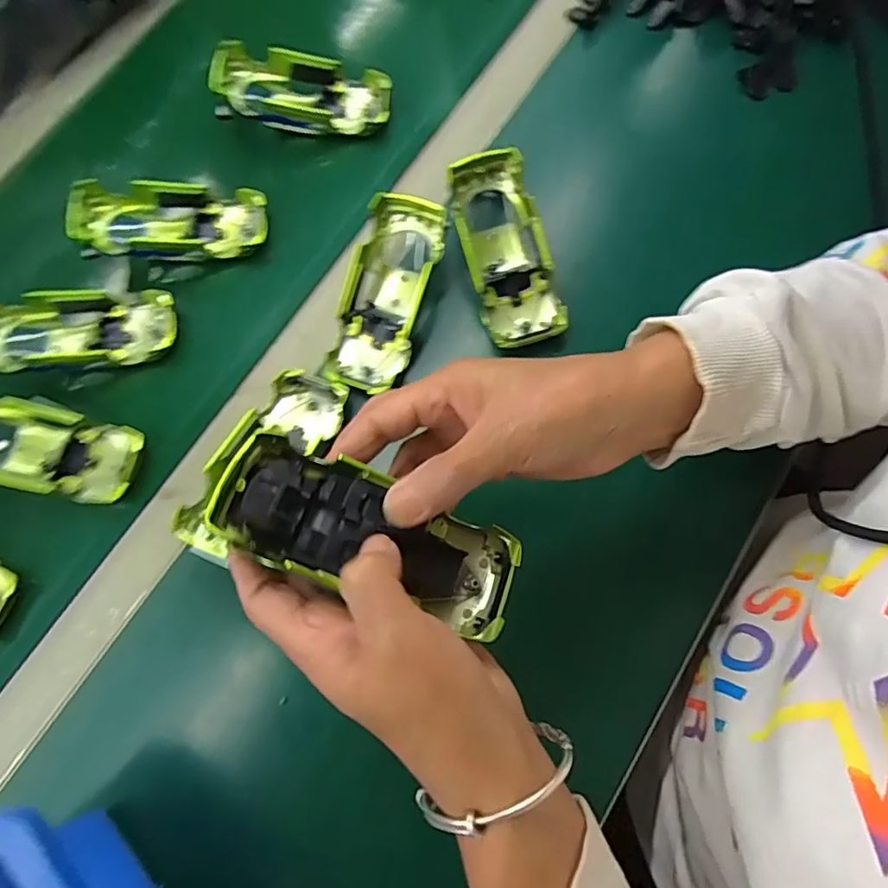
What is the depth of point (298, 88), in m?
0.43
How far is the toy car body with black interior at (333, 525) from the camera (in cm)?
24.8
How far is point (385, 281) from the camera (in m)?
0.37
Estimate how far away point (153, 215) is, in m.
0.41
